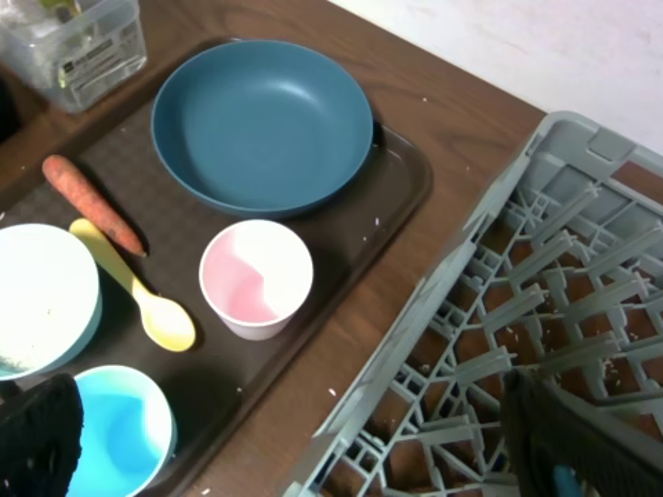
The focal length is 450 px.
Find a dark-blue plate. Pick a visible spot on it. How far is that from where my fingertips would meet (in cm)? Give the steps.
Where the fingertips would meet: pixel (280, 410), depth ≈ 9.5 cm
Dark-blue plate: pixel (263, 116), depth ≈ 46.3 cm
Ahead = object depth − fingertip depth = 46.3 − 9.5 = 36.8 cm
Right of the fingertips ≈ -1.9 cm
Down from the fingertips ≈ -16.9 cm
Straight-line distance = √(ahead² + right² + down²) = √(36.8² + (-1.9)² + (-16.9)²) = 40.5 cm
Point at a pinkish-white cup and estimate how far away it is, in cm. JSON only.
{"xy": [256, 264], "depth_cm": 35.0}
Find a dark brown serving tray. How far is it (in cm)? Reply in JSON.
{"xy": [213, 378], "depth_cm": 35.1}
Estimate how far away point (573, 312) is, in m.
0.366
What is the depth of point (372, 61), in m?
0.515
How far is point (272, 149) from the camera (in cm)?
44.8
